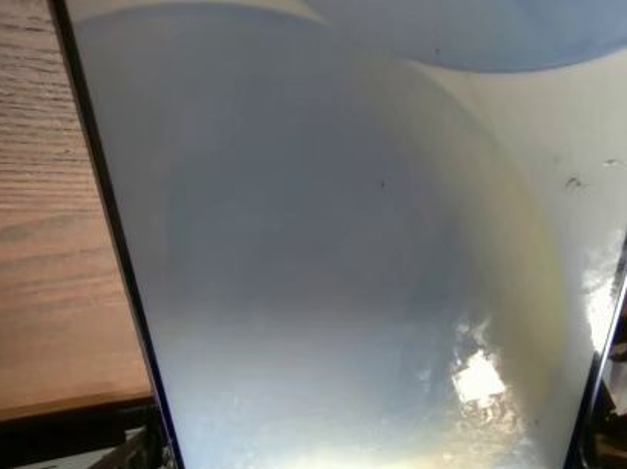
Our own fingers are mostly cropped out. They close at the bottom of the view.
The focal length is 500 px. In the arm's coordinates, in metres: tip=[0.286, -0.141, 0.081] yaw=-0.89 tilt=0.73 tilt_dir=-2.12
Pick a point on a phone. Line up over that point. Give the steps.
Phone: pixel (376, 160)
Where the gripper would land: (375, 441)
Gap right in the picture ≈ 0.010 m
Gap up in the picture ≈ 0.042 m
Picture right, in the arm's axes = (cos(yaw), sin(yaw)) = (cos(-0.89), sin(-0.89)) = (0.629, -0.777)
Picture up, in the arm's axes = (-sin(yaw), cos(yaw)) = (0.777, 0.629)
Move = gap right * picture right + gap up * picture up = 0.010 * (0.629, -0.777) + 0.042 * (0.777, 0.629) = (0.039, 0.019) m
Target = tip + move = (0.286, -0.141) + (0.039, 0.019) = (0.325, -0.122) m
Length of the move = sqrt(0.039^2 + 0.019^2) = 0.043 m
Already lined up (within 0.02 m)? 0.043 >= 0.02, so no
